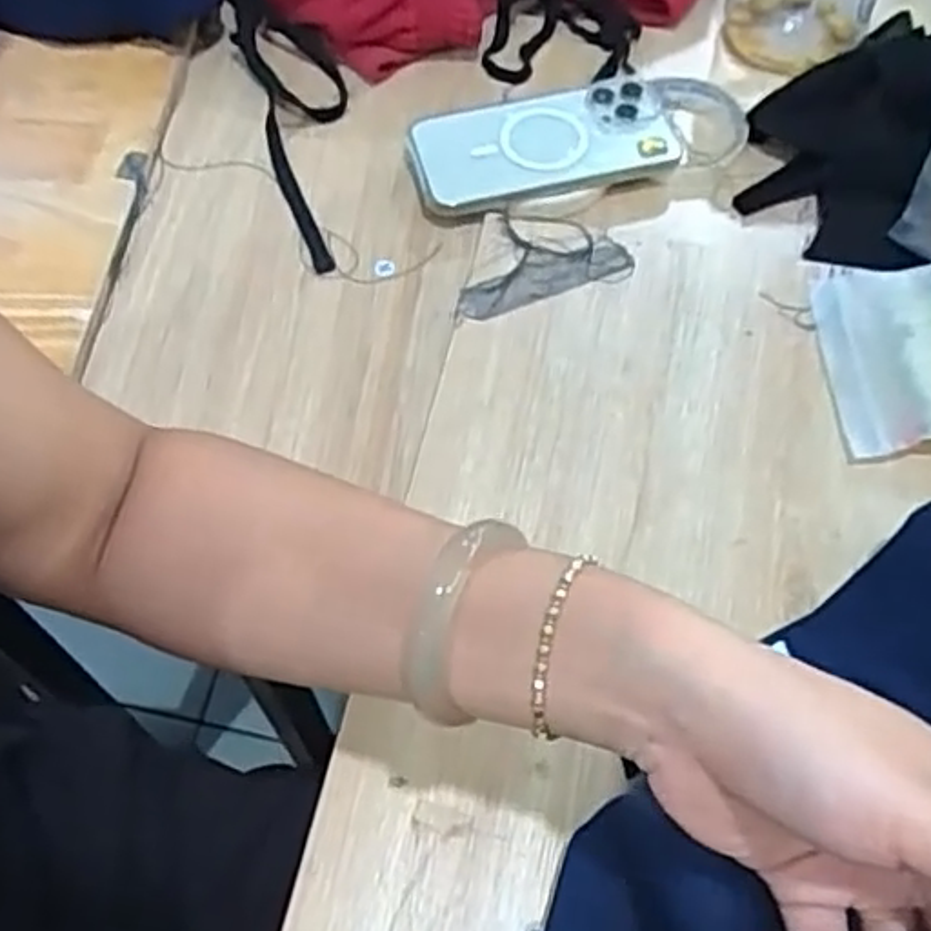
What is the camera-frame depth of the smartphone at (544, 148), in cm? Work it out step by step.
Edges: (411, 176), (670, 119)
Physical size parallel to the image plane: about 16.7 cm
Size in pixels = sqrt((670 - 411)^2 + (176 - 119)^2) = 265 px
Focal length: about 1030 px
Depth = focal length * physical size / size in pixels = 1030 * 16.7 / 265 = 64.9 cm
